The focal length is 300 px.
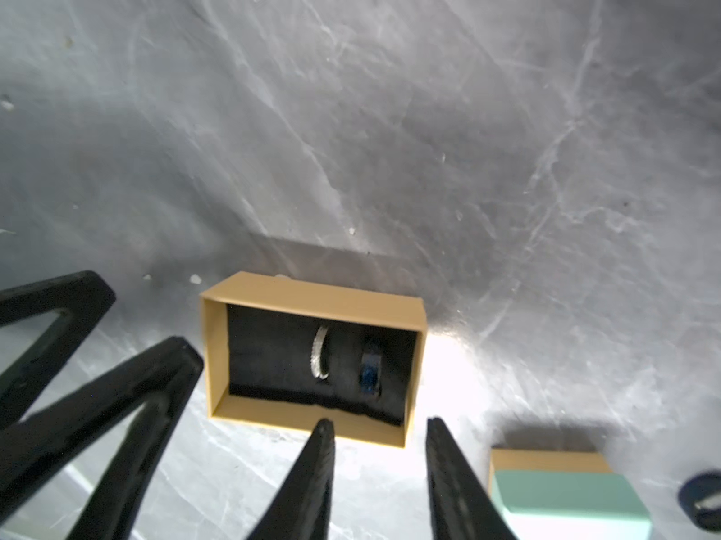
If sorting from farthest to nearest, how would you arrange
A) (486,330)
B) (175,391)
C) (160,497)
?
(160,497) → (486,330) → (175,391)

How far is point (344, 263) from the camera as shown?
0.122 metres

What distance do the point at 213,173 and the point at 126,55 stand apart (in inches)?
1.82

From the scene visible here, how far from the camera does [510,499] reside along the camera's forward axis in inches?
4.53

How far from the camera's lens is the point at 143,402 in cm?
8.6

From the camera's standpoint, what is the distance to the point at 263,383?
0.448 feet

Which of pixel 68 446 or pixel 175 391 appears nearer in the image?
pixel 68 446

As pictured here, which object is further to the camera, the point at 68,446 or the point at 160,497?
the point at 160,497

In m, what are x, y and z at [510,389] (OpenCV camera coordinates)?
(0.065, 0.048, 0.129)

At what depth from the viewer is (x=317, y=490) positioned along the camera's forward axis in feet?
0.245

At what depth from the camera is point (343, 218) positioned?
117mm

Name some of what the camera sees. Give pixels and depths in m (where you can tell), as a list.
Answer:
- blue ring (371, 369)
- tan box (314, 299): 0.114 m
- silver ring (317, 351)

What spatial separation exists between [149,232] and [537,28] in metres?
0.158

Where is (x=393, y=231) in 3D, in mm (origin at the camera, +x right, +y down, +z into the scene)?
(13, -14, 116)

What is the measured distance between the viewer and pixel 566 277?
0.113 meters

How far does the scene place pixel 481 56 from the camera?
9.6cm

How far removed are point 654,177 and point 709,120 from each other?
2.1 cm

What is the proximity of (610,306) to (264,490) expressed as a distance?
0.594 feet
